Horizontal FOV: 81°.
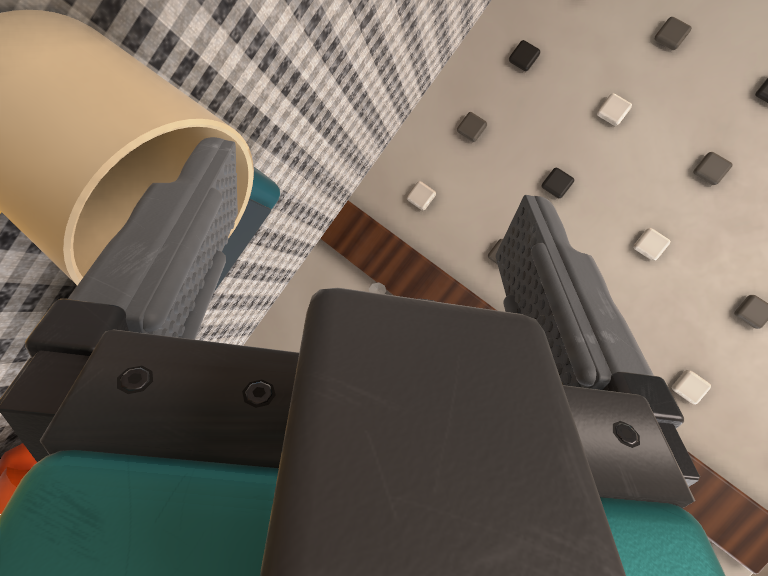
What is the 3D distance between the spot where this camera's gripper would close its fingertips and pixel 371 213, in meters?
1.00

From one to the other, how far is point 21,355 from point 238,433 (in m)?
0.40

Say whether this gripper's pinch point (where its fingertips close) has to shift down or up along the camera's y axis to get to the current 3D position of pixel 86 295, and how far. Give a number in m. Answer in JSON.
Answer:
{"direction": "down", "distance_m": 0.031}

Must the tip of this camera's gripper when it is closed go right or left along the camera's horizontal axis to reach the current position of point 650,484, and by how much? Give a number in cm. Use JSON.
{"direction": "right", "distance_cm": 4.3}

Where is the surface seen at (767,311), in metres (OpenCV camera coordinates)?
(0.796, 0.049, 0.933)

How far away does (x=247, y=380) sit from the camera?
2.72 inches

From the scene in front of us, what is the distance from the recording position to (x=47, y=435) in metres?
0.06

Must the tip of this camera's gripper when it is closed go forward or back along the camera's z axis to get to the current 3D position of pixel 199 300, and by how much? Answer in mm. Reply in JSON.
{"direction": "back", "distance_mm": 35}

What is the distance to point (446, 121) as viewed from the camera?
111.6 cm

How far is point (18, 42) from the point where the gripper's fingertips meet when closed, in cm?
18.8

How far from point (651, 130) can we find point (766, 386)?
1.979ft

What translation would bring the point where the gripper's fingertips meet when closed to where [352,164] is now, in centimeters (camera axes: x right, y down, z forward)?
(-4.3, -14.6, 48.1)

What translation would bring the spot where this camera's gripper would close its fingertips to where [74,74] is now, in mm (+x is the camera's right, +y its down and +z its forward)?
(-134, -65, 43)

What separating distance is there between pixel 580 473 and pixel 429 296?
3.361 feet

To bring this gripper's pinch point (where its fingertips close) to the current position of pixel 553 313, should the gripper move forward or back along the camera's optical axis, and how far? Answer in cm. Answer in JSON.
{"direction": "back", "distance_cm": 3.9}

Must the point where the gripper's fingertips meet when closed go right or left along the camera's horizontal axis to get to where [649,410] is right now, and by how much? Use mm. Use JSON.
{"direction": "right", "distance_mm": 50}

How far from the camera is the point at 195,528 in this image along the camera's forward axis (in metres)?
0.05

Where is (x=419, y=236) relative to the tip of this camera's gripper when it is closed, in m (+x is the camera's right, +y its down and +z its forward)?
(0.090, -0.099, 0.962)

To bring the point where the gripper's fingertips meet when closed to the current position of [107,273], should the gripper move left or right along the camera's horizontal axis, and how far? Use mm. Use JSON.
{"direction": "left", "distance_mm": 54}

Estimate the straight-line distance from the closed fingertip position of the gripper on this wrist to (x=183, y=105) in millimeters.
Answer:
120
